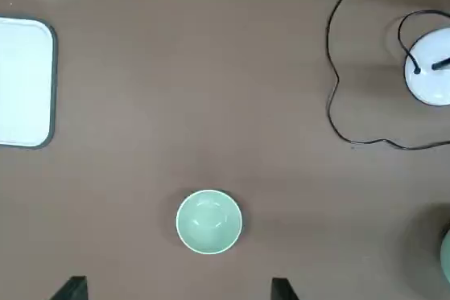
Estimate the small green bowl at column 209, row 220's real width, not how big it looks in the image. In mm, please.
~127 mm
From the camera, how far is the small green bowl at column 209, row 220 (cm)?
~61.7 cm
